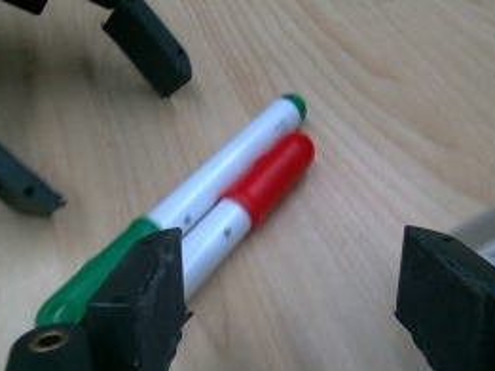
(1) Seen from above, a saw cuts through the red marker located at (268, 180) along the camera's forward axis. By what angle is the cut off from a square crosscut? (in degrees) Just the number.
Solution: 54
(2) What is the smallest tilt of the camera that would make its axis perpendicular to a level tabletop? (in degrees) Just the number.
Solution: 39
